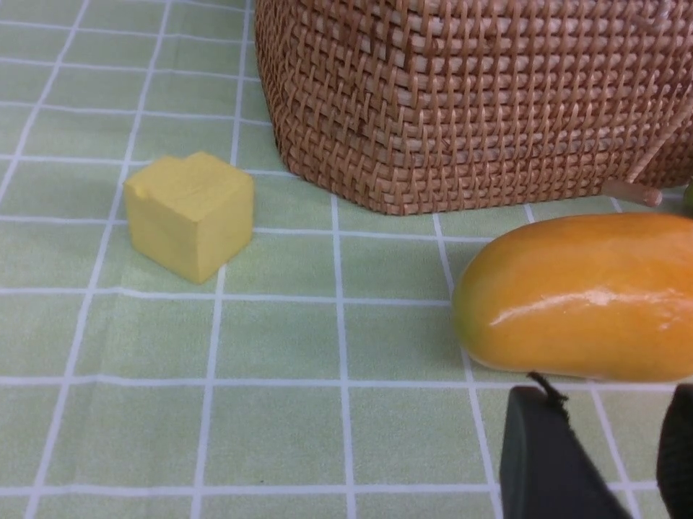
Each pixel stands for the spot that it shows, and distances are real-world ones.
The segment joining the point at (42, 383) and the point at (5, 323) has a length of 3.1 cm.
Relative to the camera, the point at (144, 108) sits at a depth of 33.6 cm.
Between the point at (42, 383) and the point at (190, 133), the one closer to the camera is the point at (42, 383).
